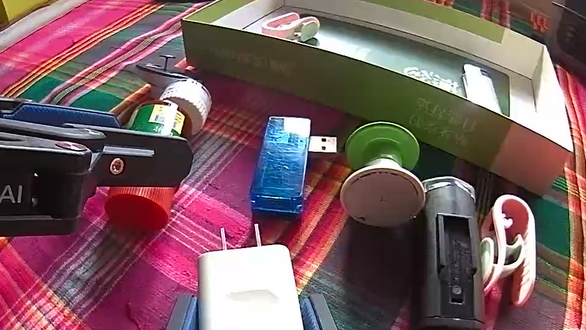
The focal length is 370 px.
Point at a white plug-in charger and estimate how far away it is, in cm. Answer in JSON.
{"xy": [251, 324], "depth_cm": 10.9}
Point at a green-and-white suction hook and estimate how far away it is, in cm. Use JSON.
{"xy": [381, 191], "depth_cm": 13.6}
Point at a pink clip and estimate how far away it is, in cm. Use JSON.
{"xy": [508, 235], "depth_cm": 13.2}
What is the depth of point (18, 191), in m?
0.065
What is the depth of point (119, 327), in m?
0.130
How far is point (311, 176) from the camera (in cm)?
17.3
